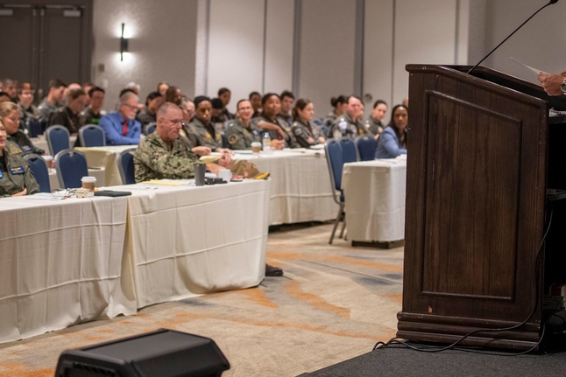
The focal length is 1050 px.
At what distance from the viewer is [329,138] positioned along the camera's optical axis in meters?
11.6

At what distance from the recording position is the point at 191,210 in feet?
21.2

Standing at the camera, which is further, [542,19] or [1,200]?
[542,19]

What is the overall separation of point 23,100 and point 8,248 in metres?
8.72

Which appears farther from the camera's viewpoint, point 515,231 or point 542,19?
point 542,19

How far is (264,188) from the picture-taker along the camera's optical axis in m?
7.09

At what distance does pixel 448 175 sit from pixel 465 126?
19 centimetres

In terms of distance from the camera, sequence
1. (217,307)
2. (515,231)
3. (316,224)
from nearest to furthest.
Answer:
(515,231) → (217,307) → (316,224)

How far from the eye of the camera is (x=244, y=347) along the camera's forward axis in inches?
212

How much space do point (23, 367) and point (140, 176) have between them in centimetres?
226

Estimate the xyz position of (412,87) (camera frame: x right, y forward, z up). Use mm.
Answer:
(479, 3855, 374)

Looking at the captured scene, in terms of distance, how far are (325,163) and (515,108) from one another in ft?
20.8

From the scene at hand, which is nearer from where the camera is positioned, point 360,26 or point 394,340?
point 394,340

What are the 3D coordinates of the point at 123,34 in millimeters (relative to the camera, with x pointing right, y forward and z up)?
(-2377, 15732, 2309)

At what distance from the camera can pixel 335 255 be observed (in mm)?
8390

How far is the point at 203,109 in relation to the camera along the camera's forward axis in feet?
33.0

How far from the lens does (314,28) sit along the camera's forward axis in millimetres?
14114

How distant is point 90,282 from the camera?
5.85 meters

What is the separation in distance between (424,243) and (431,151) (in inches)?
13.4

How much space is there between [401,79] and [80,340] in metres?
8.99

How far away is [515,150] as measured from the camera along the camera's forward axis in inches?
144

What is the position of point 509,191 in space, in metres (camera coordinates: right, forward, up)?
(0.80, 3.67, -0.01)

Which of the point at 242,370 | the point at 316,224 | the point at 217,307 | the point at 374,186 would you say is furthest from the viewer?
the point at 316,224
